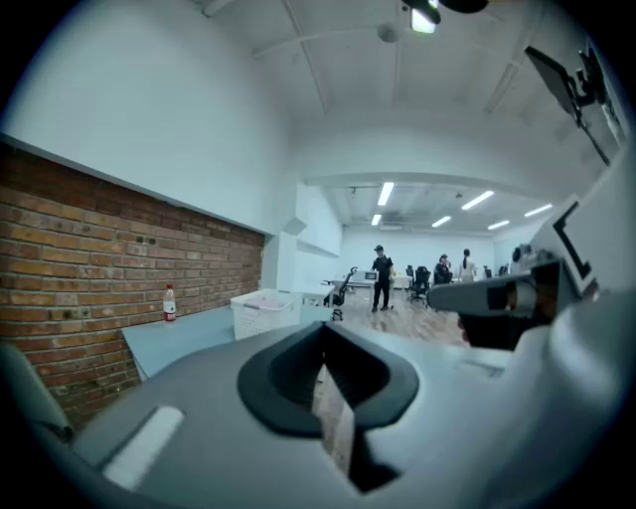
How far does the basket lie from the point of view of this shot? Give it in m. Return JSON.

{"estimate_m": 0.6}

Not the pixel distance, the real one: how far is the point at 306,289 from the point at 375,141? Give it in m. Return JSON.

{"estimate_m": 2.1}

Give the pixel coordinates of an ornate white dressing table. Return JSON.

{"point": null}

